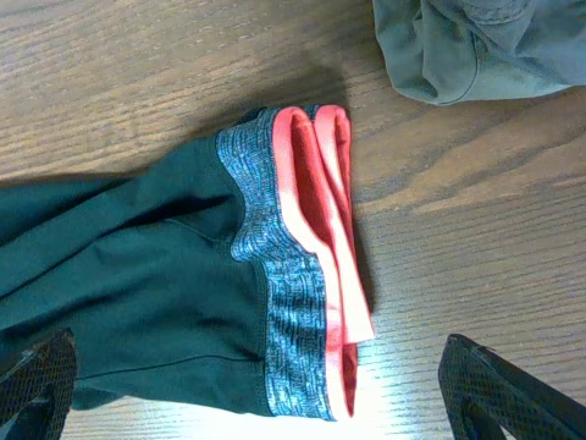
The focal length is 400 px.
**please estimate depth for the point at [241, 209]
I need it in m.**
0.222 m.

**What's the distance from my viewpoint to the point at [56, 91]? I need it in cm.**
27.5 cm.

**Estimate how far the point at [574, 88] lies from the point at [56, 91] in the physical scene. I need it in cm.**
33.2 cm.

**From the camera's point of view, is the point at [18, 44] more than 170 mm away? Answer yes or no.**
Yes.

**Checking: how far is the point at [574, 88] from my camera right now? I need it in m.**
0.230 m.

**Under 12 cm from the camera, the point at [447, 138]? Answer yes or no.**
No.

